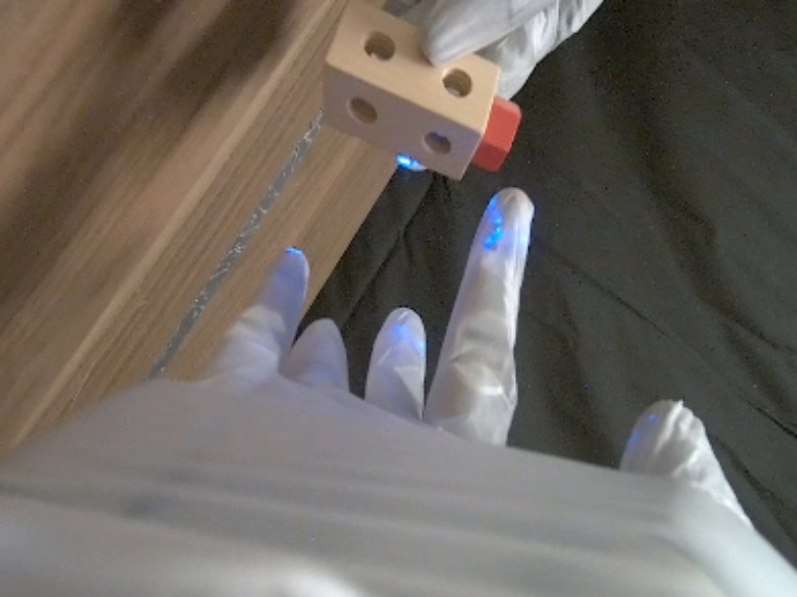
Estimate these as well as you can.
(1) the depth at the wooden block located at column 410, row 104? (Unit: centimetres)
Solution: The wooden block located at column 410, row 104 sits about 16.3 centimetres away.
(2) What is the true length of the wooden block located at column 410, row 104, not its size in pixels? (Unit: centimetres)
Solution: It comes to about 6.0 centimetres.
